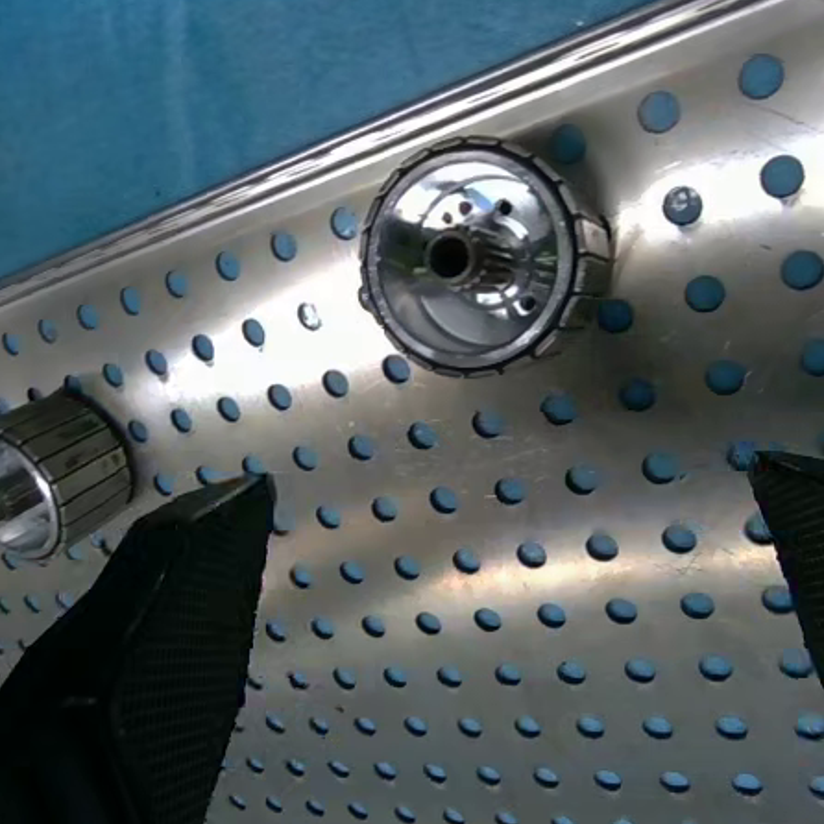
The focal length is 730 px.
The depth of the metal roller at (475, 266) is 14.1 cm.
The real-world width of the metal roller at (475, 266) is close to 4.7 cm.
